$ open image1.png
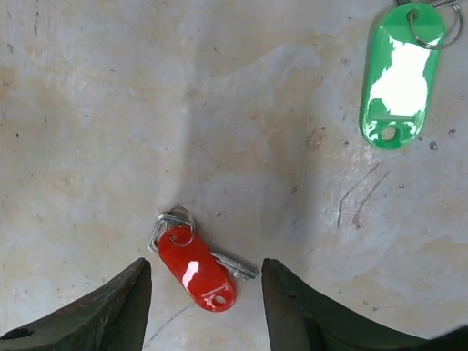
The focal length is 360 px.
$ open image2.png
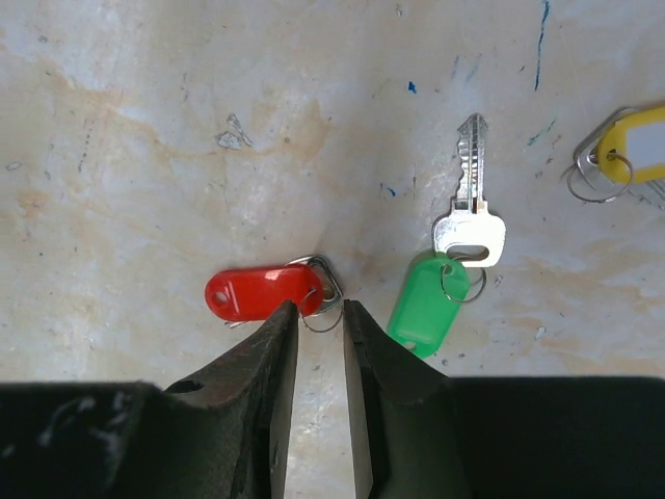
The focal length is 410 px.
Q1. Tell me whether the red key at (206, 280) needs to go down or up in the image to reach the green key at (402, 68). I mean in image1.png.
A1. up

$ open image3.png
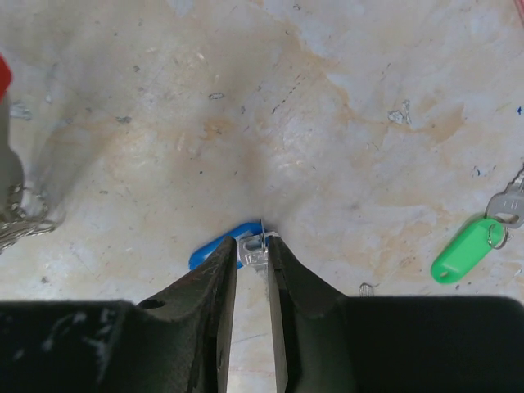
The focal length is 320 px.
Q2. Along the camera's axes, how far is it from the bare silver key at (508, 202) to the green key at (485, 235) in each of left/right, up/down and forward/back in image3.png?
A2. 1.2 centimeters to the left, 1.9 centimeters down and 0.2 centimeters forward

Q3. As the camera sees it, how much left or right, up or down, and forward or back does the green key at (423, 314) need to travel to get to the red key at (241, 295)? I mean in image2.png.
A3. 7.1 centimeters to the left, 0.7 centimeters up and 0.4 centimeters forward

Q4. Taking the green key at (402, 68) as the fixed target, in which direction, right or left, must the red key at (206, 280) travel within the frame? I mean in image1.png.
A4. right

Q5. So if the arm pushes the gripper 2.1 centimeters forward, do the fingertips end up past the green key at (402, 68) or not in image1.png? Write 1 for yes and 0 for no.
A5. 0

